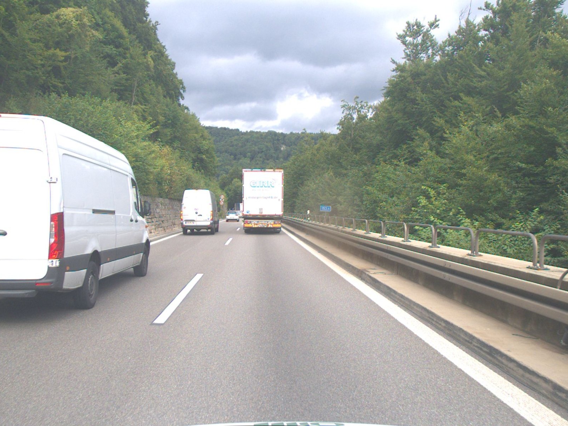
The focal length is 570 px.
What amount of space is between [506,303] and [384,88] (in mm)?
48453

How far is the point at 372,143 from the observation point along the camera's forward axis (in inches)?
2566

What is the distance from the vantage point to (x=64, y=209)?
7325 mm

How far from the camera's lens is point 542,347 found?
599 centimetres

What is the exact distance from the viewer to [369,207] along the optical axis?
42386 mm

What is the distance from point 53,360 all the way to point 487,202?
68.8 ft

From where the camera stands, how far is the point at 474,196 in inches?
942

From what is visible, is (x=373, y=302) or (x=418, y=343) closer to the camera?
(x=418, y=343)

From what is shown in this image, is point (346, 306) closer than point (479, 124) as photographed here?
Yes

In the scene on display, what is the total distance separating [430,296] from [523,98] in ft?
61.9

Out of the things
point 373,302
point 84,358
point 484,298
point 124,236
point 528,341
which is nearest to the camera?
point 84,358

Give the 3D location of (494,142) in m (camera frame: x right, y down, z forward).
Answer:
(9.74, -3.09, 26.74)

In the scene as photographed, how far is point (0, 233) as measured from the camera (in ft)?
19.5

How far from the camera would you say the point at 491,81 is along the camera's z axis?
33108 mm

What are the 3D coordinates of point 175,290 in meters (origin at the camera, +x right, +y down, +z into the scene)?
(-2.04, 1.39, 10.75)

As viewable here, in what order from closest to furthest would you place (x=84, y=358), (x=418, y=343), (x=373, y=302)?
(x=84, y=358) < (x=418, y=343) < (x=373, y=302)

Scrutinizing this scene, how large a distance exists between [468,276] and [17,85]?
108 feet

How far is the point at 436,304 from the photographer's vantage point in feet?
28.4

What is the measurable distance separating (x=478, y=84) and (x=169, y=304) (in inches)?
1127

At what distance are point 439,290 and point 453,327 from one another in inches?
109

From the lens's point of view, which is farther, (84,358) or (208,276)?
(208,276)

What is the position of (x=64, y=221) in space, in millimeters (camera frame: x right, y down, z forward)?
(-2814, 105, 7283)

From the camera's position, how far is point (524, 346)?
5961 millimetres
